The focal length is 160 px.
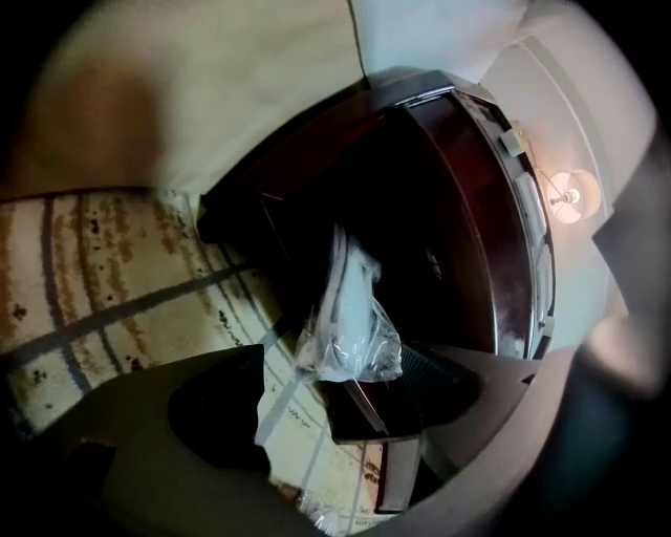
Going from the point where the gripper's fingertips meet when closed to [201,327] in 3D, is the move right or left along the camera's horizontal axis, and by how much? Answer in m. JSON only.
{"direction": "left", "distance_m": 0.163}

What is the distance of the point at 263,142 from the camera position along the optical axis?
15.9 centimetres

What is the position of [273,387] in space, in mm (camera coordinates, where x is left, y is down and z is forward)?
(89, 181, 192)

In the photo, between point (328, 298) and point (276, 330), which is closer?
point (328, 298)

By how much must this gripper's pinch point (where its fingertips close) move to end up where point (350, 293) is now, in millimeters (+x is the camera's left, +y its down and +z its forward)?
(-10, -25, 47)

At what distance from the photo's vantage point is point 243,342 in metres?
0.191

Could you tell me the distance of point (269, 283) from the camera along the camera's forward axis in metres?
0.291

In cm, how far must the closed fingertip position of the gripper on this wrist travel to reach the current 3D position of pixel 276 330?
18.9

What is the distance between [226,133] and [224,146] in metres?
0.019

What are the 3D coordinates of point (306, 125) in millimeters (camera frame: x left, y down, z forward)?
(28, -149, 135)

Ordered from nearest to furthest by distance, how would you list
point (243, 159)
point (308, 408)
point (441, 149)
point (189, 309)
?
point (441, 149) → point (189, 309) → point (243, 159) → point (308, 408)

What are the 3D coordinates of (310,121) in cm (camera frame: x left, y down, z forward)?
(2.4, -15.4, 13.4)

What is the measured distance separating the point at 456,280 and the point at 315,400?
1.020 feet

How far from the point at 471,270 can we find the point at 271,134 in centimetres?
27.5

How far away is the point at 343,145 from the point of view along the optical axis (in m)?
0.151

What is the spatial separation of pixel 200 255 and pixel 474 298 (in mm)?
351

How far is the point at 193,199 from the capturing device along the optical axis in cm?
19.4

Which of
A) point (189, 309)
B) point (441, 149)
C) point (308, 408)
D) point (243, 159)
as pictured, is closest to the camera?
point (441, 149)

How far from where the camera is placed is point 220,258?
0.701 ft

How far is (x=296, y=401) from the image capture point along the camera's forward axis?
8.34 inches

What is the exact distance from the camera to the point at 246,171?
0.161 m

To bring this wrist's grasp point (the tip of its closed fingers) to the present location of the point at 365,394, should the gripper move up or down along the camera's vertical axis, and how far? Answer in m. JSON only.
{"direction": "down", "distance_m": 0.130}

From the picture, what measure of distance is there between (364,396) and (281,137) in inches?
13.68

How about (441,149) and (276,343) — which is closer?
(441,149)

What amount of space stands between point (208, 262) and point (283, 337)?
17.4cm

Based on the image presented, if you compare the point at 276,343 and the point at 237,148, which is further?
the point at 276,343

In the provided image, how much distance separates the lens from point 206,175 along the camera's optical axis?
0.162m
